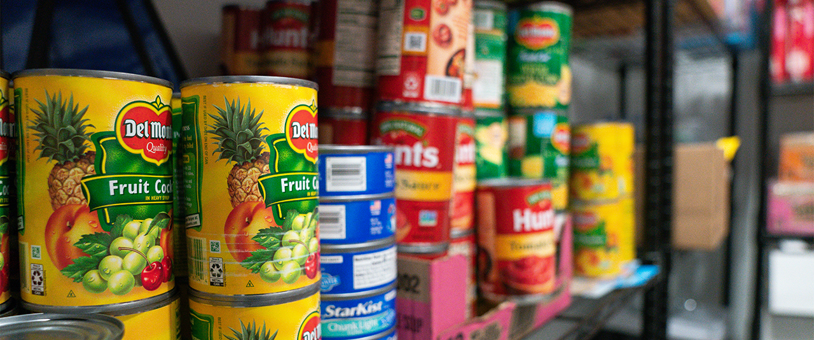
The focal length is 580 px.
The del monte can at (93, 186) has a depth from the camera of 0.28 meters.
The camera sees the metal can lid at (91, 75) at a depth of 0.27 meters.
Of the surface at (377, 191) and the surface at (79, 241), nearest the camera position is the surface at (79, 241).
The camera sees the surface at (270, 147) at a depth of 0.30 meters.
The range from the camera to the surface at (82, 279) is 0.28 meters.
